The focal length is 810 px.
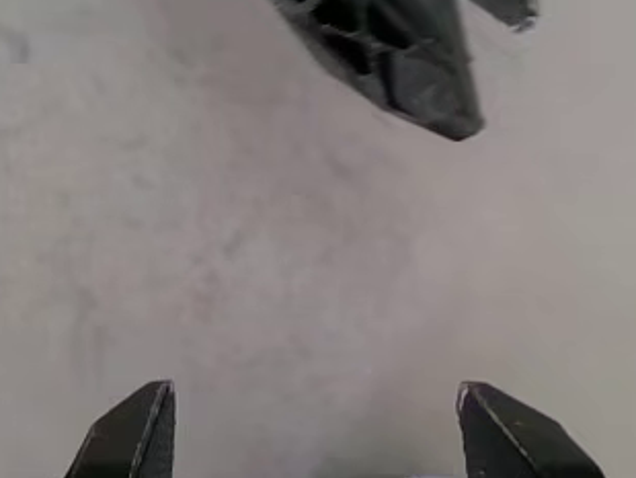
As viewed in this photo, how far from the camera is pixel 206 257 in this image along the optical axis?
217mm

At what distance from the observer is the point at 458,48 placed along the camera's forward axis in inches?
5.86

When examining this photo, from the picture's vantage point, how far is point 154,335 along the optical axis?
0.672 feet

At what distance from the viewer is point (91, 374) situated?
0.194m

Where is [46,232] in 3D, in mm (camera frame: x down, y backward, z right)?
(-2, -199, -69)

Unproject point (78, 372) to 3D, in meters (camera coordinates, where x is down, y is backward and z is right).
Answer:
(0.033, -0.193, -0.059)

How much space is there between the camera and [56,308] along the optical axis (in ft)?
0.640

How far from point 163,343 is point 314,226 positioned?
5.8cm

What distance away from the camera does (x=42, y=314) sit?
0.193m

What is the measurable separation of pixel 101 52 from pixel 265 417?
109 millimetres

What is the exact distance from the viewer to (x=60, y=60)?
0.214 m

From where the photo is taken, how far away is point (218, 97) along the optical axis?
23.3cm

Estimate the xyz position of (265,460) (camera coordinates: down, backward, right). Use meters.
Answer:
(0.058, -0.208, -0.014)

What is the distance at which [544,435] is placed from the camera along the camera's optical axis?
0.088 m
